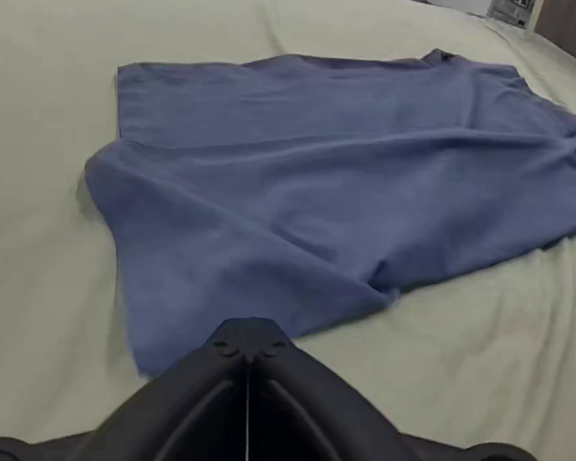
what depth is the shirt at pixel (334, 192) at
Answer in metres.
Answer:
About 0.259m
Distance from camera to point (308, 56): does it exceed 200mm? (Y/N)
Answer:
Y
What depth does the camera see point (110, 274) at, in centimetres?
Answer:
About 18.7cm
